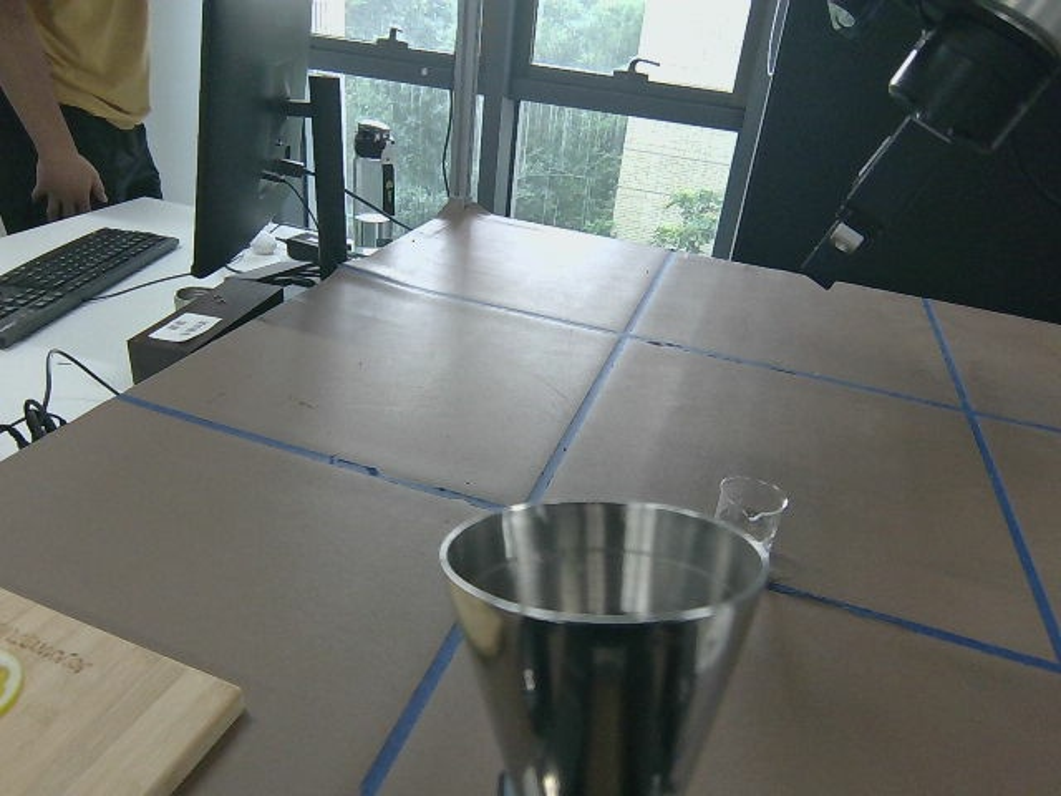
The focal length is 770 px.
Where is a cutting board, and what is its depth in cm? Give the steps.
Position in the image: (108, 717)
Endpoints: (20, 692), (239, 692)
Apparent size = 239 - 20 = 219 px
Real size ≈ 11.3 cm
Distance from the camera = focal length × real size / apparent size = 770 × 11.3 / 219 = 39.7 cm
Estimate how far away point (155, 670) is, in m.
0.430
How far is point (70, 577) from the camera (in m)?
0.509
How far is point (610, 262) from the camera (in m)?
1.209
